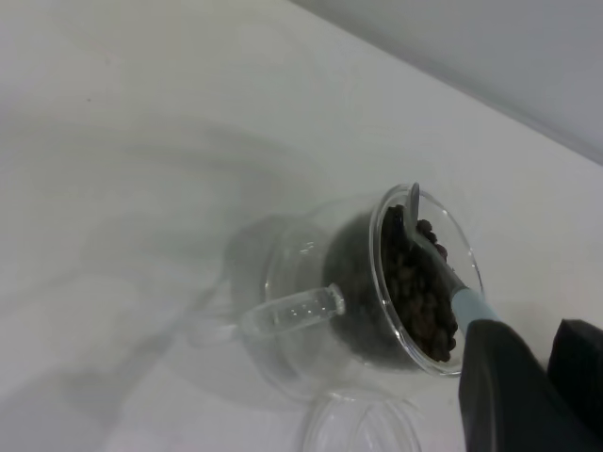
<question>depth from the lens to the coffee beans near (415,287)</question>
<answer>256 millimetres.</answer>
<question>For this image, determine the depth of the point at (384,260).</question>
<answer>245 millimetres.</answer>
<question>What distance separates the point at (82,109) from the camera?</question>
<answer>246 millimetres.</answer>
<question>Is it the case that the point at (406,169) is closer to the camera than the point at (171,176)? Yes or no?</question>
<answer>No.</answer>
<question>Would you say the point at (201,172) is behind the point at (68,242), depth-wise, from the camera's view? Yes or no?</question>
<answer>Yes.</answer>
